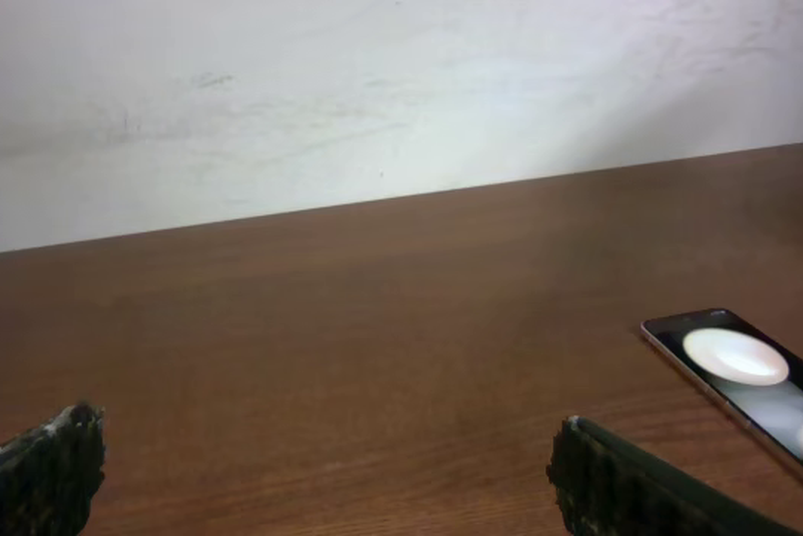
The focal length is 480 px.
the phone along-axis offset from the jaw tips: 0.181 metres
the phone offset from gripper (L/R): right 0.275 metres
